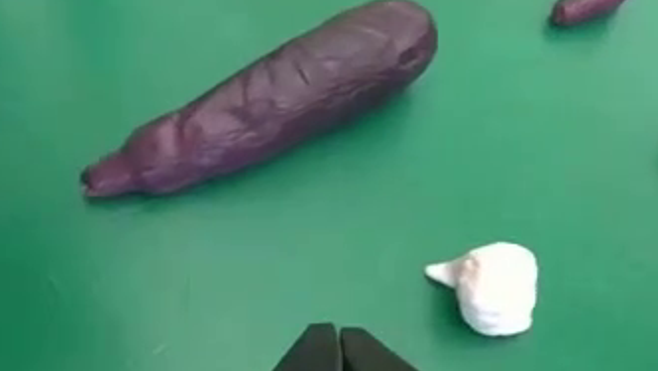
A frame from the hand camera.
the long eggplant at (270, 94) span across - 0.035 m
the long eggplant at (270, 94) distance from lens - 0.248 m
